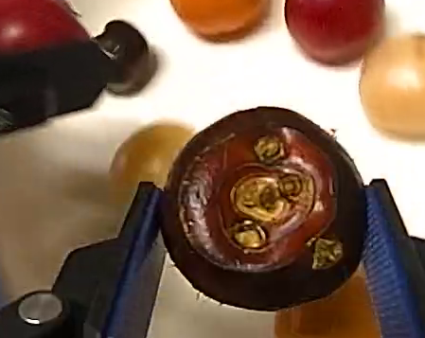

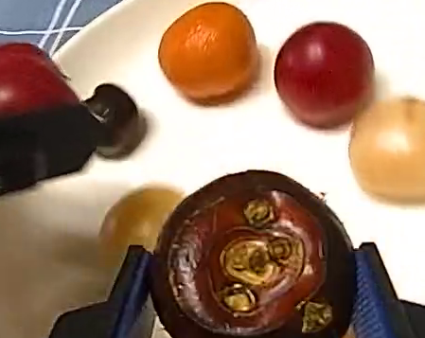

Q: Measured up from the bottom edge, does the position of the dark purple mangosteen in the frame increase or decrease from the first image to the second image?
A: Decrease
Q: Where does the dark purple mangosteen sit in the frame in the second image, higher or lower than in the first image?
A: Lower
